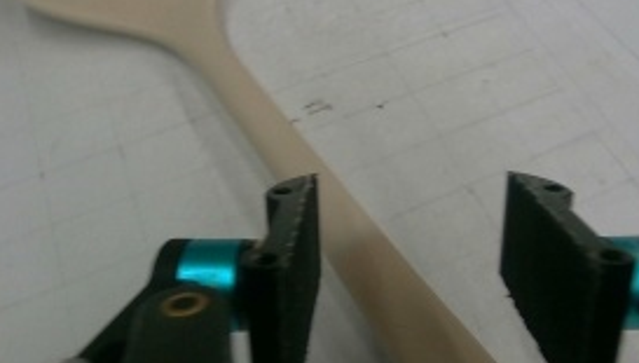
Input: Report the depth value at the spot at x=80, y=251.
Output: Maybe 14.8 centimeters.
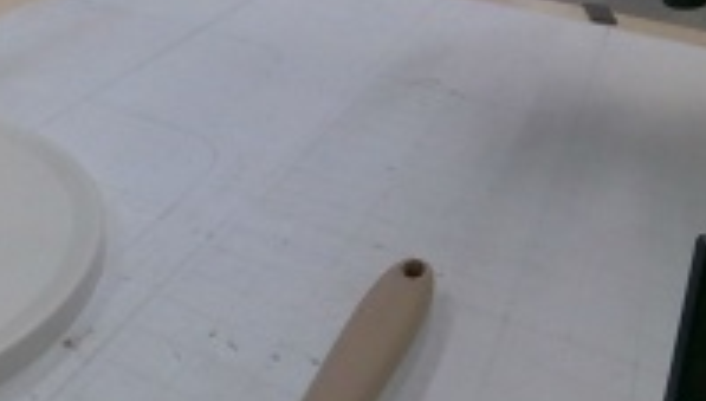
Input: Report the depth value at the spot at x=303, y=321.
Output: Maybe 29.7 centimeters.
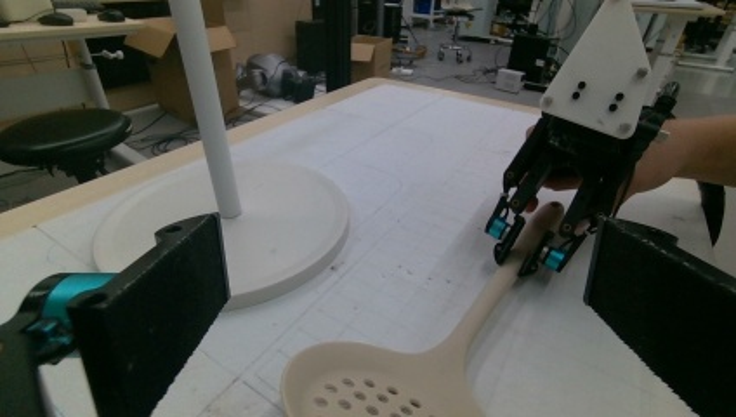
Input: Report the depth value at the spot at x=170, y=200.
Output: Maybe 34.7 centimeters.
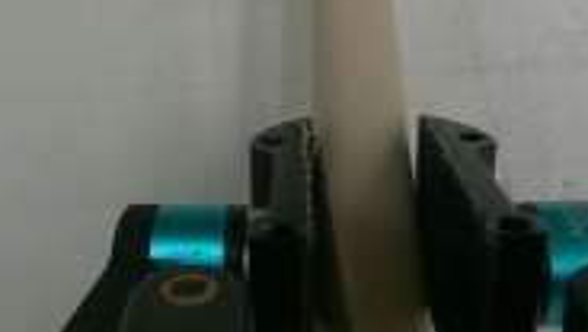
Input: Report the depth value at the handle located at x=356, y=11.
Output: Maybe 11.5 centimeters.
